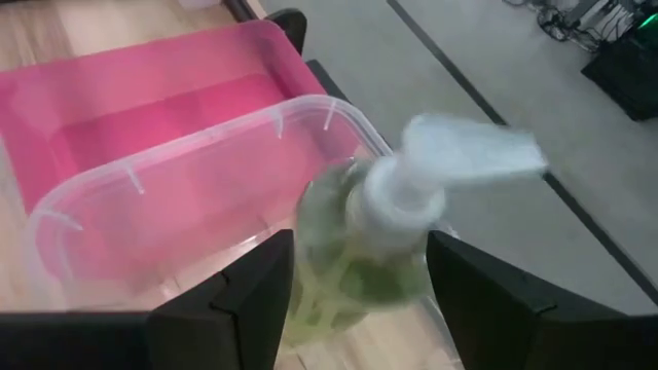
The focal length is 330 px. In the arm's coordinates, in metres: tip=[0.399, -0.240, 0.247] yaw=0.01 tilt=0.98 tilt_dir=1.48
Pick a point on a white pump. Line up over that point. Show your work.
White pump: at (451, 154)
Going straight down, the gripper lands at: (360, 244)
Error right in the picture: about 0.015 m
Error up in the picture: about 0.009 m
Picture right, in the arm's axes = (cos(yaw), sin(yaw)) = (cos(0.01), sin(0.01)) = (1.000, 0.010)
Picture up, in the arm's axes = (-sin(yaw), cos(yaw)) = (-0.010, 1.000)
Move = error right * picture right + error up * picture up = 0.015 * (1.000, 0.010) + 0.009 * (-0.010, 1.000) = (0.015, 0.009) m
Target = tip + move = (0.399, -0.240) + (0.015, 0.009) = (0.414, -0.231) m
Length of the move = sqrt(0.015^2 + 0.009^2) = 0.017 m
Lined up before moving (within 0.02 m)? 0.017 < 0.02, so yes
